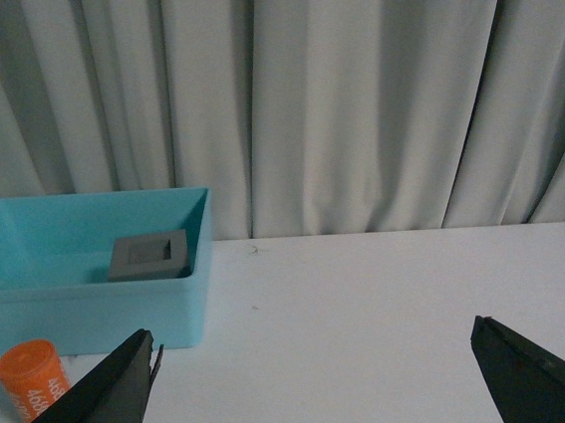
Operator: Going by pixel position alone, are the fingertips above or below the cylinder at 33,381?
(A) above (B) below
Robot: (A)
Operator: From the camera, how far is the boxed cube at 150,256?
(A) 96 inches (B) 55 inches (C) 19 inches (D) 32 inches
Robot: (C)
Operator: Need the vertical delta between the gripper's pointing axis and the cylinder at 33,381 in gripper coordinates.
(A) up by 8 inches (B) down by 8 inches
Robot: (B)
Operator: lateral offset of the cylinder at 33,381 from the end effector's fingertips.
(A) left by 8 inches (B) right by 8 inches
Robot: (A)
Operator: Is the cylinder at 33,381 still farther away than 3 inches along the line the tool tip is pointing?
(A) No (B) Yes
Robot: (B)
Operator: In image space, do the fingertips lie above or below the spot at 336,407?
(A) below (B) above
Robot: (B)
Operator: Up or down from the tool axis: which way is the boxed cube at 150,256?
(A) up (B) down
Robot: (B)
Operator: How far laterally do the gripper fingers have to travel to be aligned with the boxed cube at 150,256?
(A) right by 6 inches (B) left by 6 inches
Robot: (B)
